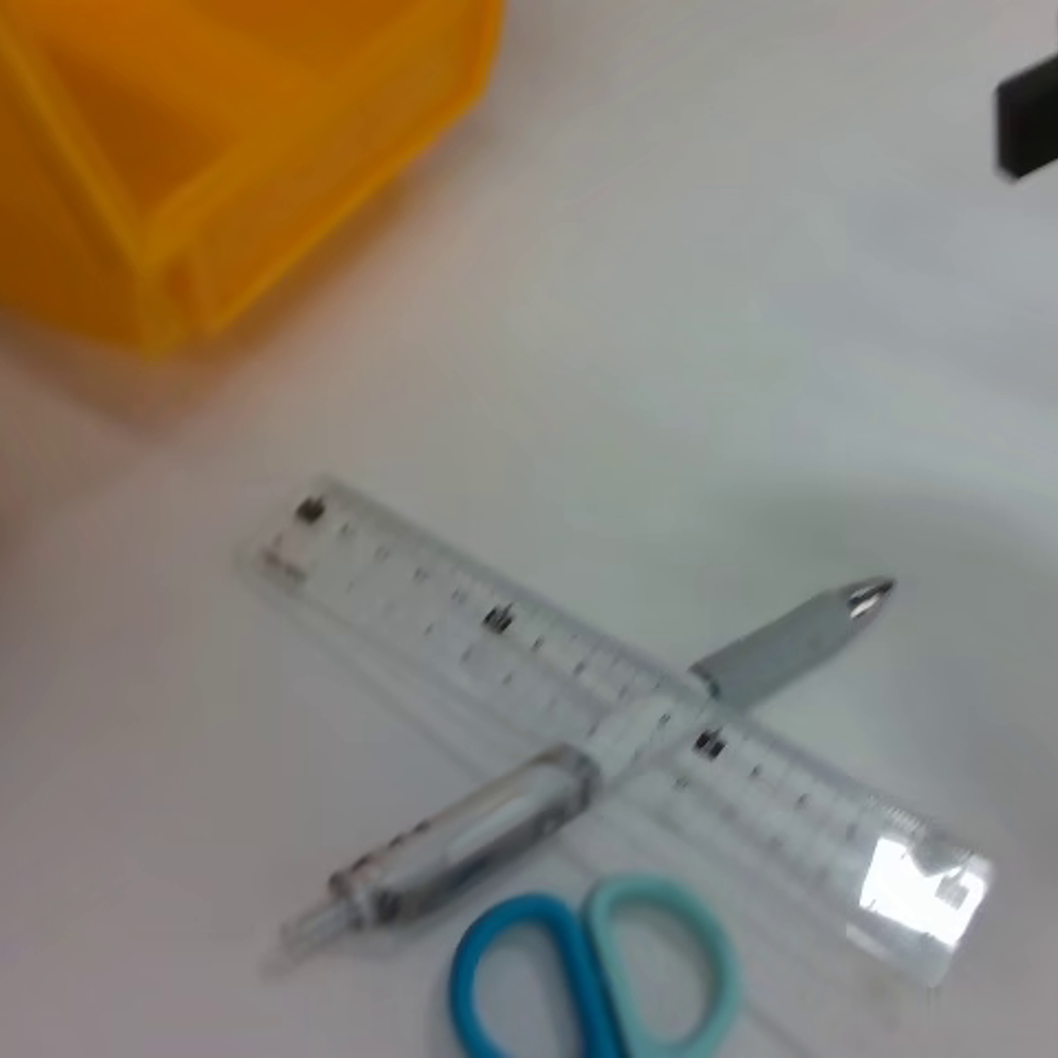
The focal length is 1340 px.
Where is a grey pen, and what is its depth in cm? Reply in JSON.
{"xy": [435, 860], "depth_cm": 24.7}
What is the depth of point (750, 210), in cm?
37.7
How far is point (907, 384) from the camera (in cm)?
34.4
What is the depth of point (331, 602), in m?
0.285
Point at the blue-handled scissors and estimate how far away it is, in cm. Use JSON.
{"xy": [611, 1026], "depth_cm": 24.0}
